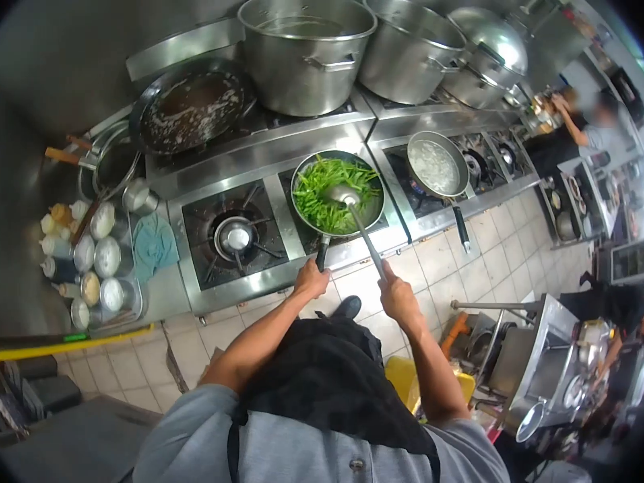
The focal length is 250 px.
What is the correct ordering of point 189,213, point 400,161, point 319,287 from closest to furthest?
point 319,287 < point 189,213 < point 400,161

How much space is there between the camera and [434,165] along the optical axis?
0.86 m

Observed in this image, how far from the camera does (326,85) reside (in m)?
0.63

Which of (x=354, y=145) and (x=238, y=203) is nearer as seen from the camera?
(x=238, y=203)

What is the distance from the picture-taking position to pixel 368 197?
31.18 inches

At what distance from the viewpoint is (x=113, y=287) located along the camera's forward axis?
582 mm

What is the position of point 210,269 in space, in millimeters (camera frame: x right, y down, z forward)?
(-350, 87, 718)

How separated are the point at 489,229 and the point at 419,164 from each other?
1.35m

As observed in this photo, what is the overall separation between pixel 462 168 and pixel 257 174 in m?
0.83

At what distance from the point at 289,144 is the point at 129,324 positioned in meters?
0.88

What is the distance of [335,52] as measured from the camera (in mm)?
475

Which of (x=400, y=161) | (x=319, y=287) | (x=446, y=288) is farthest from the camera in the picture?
(x=446, y=288)

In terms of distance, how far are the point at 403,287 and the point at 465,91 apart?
35.88 inches

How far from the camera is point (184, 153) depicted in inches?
24.81

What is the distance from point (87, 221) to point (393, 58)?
1.16m

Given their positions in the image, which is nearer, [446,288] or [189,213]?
[189,213]

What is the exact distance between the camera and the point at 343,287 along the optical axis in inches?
59.30

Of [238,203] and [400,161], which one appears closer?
[238,203]

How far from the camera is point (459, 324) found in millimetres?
1348

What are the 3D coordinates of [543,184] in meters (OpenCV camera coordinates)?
(2.238, -0.566, 1.691)

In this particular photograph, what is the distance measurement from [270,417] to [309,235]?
616 millimetres

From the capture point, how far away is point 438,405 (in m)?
0.35

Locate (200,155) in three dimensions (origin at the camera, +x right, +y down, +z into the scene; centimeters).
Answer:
(-36.6, -26.2, 65.8)
